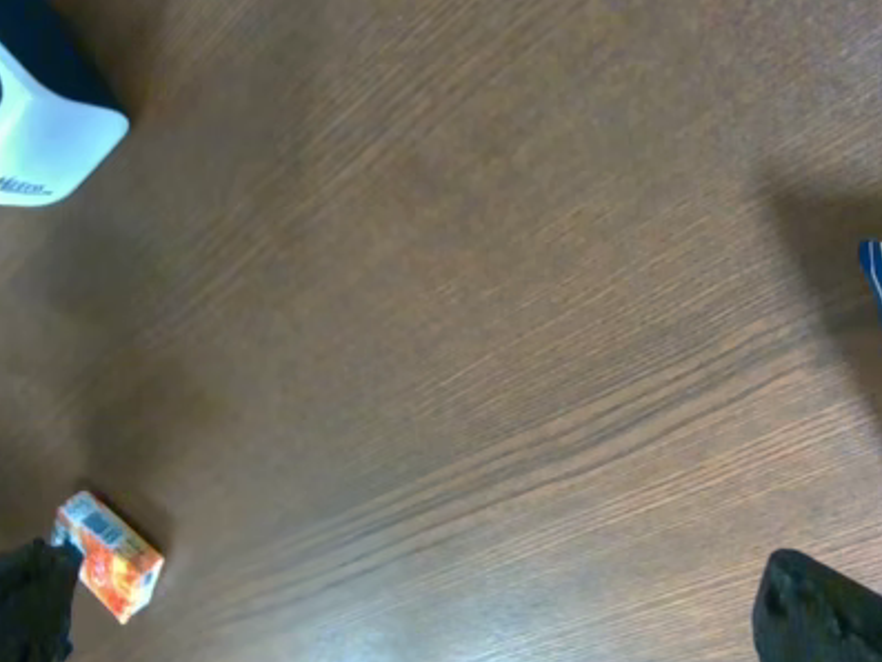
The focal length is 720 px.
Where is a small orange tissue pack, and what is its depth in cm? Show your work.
Pixel: (121, 567)
Endpoints: (62, 505), (149, 597)
Apparent size = sqrt((149 - 62)^2 + (597 - 505)^2) = 127 px
Physical size ≈ 8.2 cm
Distance = focal length * physical size / apparent size = 720 * 8.2 / 127 = 46.5 cm
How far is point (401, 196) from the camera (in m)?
0.339
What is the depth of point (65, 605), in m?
0.095
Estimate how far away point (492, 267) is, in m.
0.328
